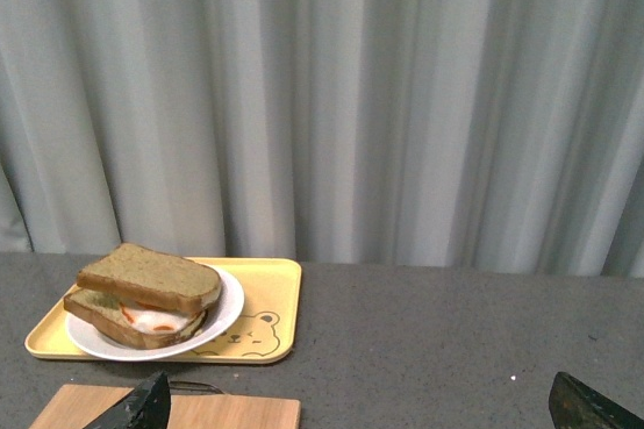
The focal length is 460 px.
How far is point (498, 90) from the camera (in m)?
0.610
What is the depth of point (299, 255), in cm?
77.1
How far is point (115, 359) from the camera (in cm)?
47.6
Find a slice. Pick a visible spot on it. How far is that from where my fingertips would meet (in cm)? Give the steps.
Where the fingertips would meet: at (348, 384), depth ~ 10.0 cm
Slice: at (165, 280), depth ~ 51.4 cm
Ahead = object depth - fingertip depth = 51.4 - 10.0 = 41.4 cm
Right of the fingertips ~ -17.1 cm
Down from the fingertips ~ -2.2 cm
Distance = sqrt(ahead**2 + right**2 + down**2) = sqrt(41.4**2 + (-17.1)**2 + (-2.2)**2) = 44.8 cm
